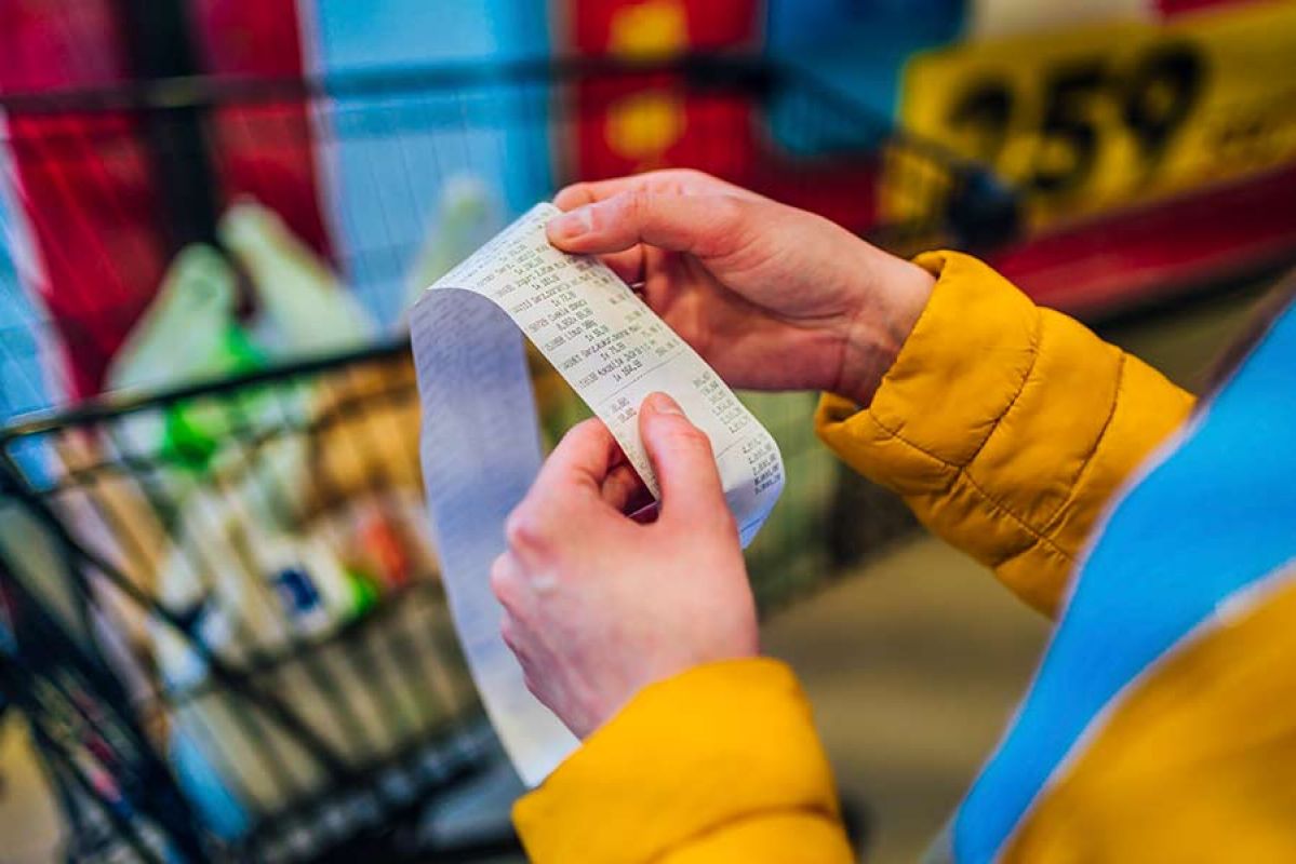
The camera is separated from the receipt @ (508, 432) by 59.3 centimeters.
